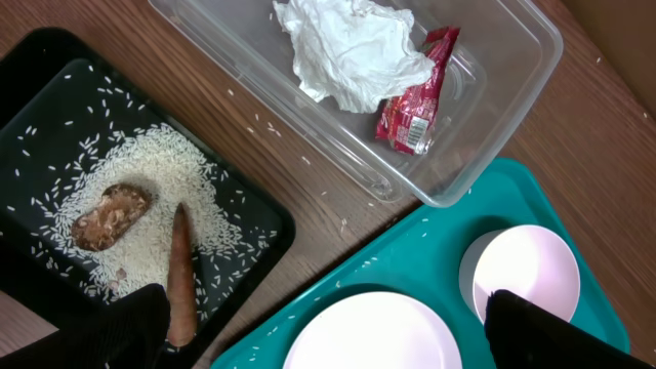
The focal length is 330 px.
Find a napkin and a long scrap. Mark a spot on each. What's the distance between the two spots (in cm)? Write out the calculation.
Napkin: at (349, 46), depth ≈ 30.0 cm
Long scrap: at (181, 272), depth ≈ 29.4 cm
Offset across the image ≈ 25.1 cm
Depth offset = 30.0 - 29.4 = 0.6 cm
Distance = sqrt(offset across the image^2 + depth offset^2) = sqrt(25.1^2 + 0.6^2) = 25.1 cm
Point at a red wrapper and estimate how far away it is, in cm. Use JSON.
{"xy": [416, 97], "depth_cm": 33.1}
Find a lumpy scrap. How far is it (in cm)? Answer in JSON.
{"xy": [111, 214], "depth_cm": 27.9}
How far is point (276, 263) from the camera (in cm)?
32.2
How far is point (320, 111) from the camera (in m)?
0.31
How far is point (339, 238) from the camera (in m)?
0.34
